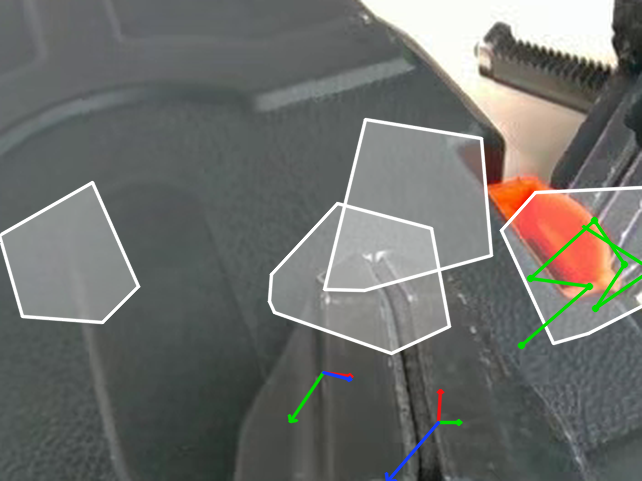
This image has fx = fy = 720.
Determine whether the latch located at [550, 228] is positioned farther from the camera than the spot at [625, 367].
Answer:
yes
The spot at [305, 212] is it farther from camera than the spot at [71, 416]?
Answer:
yes
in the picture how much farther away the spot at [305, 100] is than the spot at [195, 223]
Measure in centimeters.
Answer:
Looks like 2 cm.
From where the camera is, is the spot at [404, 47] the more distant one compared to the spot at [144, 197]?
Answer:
yes
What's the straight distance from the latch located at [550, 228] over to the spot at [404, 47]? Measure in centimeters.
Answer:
They're about 5 cm apart.
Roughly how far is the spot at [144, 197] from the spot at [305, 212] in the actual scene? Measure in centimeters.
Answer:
Estimated: 3 cm.
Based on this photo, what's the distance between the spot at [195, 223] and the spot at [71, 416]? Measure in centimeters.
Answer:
~4 cm
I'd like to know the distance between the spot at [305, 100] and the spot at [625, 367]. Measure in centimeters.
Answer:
Approximately 7 cm.
